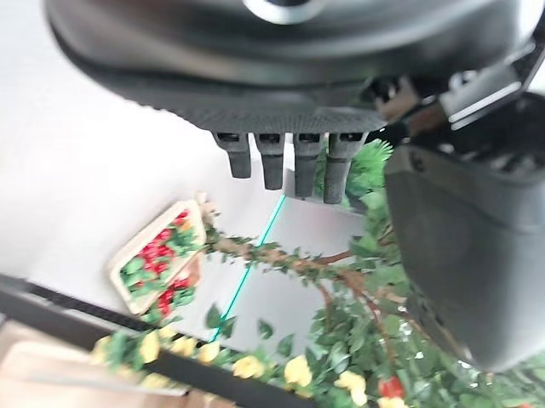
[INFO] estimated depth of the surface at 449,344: 9.4 cm
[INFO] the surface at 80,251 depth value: 76.3 cm
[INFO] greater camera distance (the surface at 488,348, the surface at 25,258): the surface at 25,258
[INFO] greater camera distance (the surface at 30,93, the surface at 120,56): the surface at 30,93
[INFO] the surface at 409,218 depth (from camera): 8.9 cm
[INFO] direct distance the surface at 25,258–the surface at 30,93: 38.0 cm
